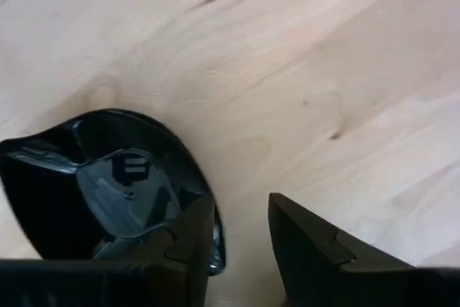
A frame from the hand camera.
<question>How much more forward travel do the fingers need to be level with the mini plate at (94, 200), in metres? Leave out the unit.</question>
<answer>0.018</answer>
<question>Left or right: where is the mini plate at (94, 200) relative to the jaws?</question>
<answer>left</answer>
